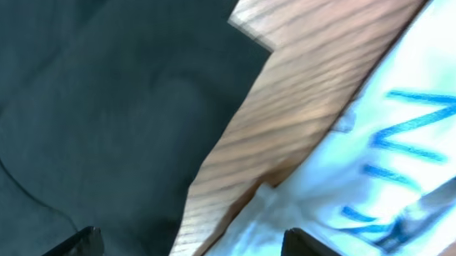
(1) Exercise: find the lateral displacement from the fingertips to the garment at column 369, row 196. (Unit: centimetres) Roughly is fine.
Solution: 10 cm right
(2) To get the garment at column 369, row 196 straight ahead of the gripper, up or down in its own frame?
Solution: down
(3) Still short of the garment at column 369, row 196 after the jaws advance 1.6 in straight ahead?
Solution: yes
